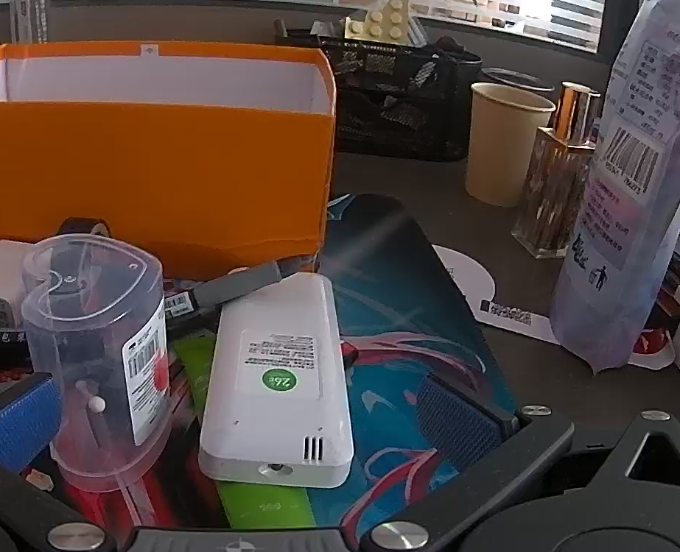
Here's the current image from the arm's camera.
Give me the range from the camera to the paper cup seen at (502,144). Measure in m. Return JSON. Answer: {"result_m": 0.440}
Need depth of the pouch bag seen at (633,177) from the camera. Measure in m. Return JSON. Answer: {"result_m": 0.249}
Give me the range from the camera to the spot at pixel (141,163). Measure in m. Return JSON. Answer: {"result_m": 0.267}
